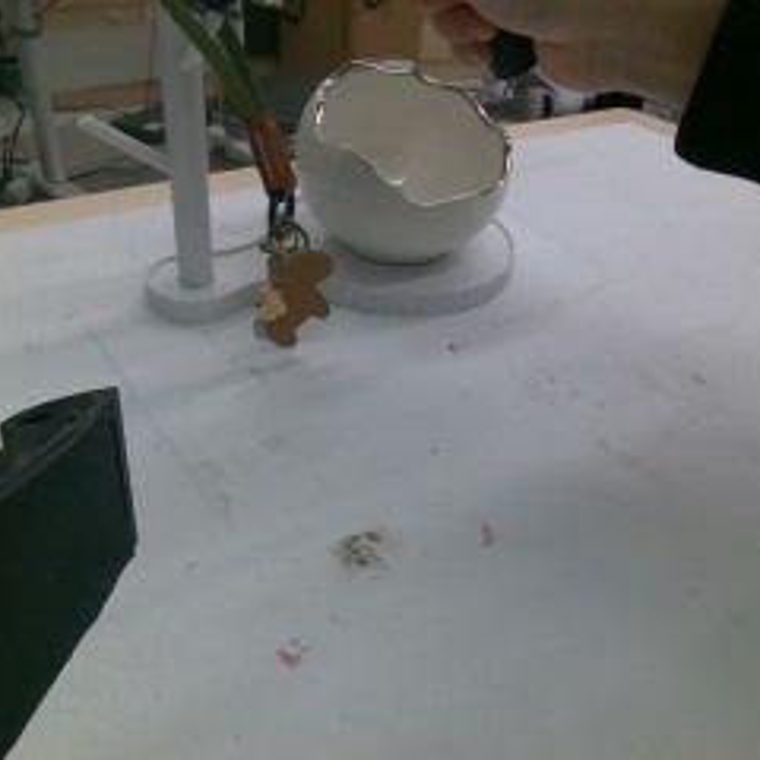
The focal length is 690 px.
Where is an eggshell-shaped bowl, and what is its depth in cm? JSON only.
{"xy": [400, 150], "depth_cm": 46.7}
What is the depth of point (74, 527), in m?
0.07
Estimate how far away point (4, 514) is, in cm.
6.0
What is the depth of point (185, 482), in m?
0.29
